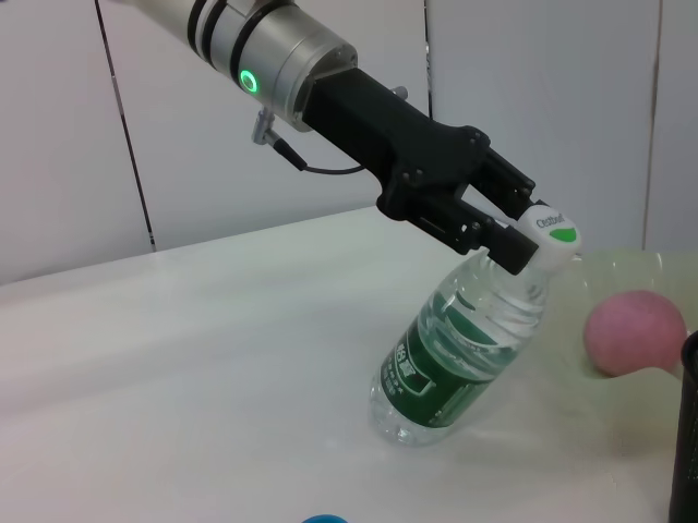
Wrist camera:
Tell me: the pink peach located at <634, 332> or the surface at <73, 244>, which is nearer the camera?
Answer: the pink peach located at <634, 332>
Identify the one closer to the camera: the surface at <662, 316> or the surface at <552, 316>.
Answer: the surface at <662, 316>
Does the gap between the lens and the surface at <249, 371> exceed 35 cm? Yes or no?
Answer: yes
Depth estimate for the surface at <589, 243>, please.
Answer: 68.4 cm
The surface at <73, 244> from the pink peach located at <634, 332>, distance?
Answer: 66.6 cm
please estimate depth for the surface at <255, 264>
Answer: 77.6 cm
What's the as-the-crow-flies distance from the surface at <662, 316> to the surface at <249, 371>?
Answer: 31.5 cm
Let me know whether the surface at <665, 396> is farther from the camera than 20 cm. Yes or no?
Answer: yes
